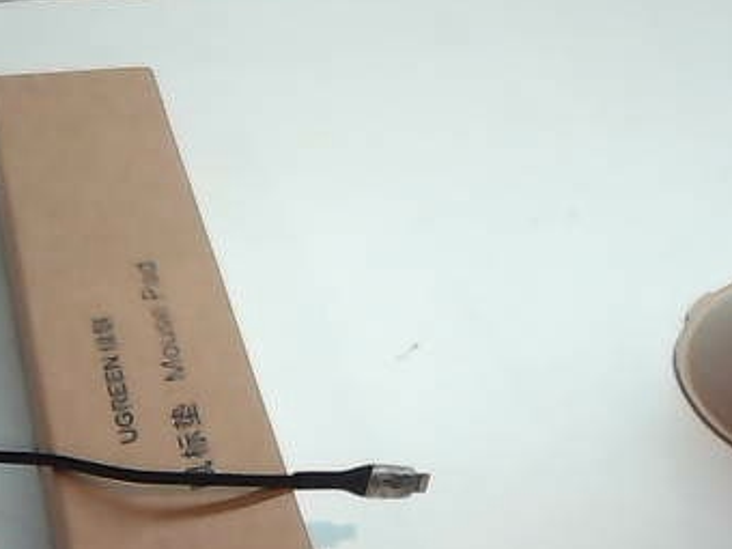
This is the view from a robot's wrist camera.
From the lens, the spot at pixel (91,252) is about 0.327 m away.
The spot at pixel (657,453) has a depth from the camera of 0.418 m.
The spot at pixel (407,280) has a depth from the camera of 0.444 m.
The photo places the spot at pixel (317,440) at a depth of 0.382 m.
